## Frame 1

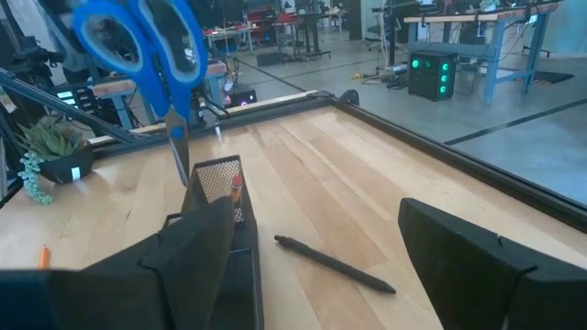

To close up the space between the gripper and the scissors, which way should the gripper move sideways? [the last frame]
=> Left
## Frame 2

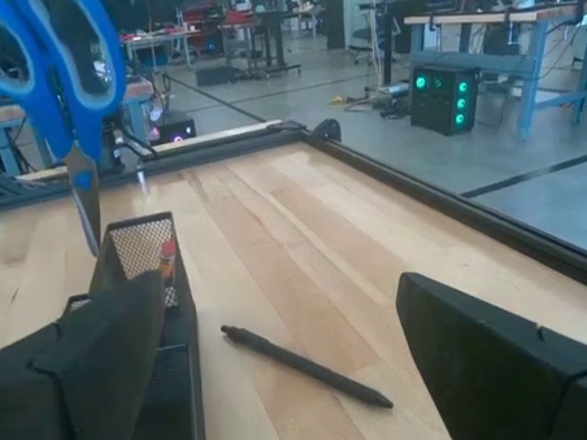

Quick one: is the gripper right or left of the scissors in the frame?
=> Right
